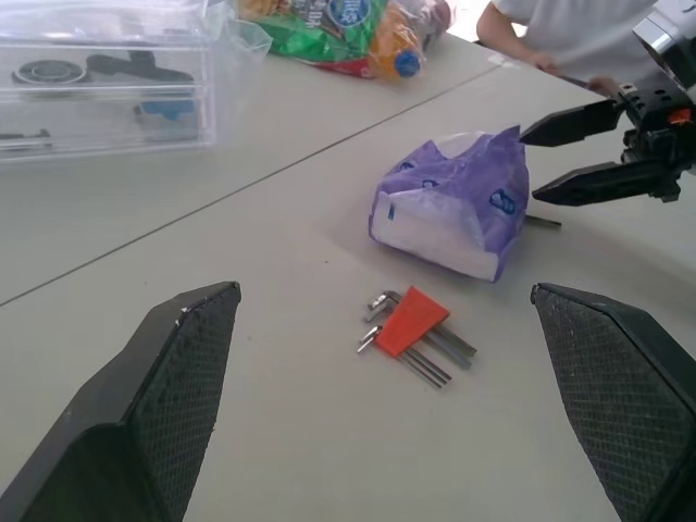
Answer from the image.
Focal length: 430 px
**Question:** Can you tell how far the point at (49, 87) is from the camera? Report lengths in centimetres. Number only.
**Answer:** 32.1

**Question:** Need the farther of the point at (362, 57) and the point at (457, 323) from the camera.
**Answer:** point at (362, 57)

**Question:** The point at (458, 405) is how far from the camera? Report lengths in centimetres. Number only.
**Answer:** 22.6

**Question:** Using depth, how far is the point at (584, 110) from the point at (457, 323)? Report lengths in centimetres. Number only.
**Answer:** 19.7

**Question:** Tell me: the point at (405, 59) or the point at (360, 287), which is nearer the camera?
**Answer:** point at (360, 287)

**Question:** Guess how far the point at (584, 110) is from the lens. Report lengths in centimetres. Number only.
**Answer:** 32.2

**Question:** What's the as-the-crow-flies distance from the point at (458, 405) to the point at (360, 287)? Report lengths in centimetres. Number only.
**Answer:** 9.3

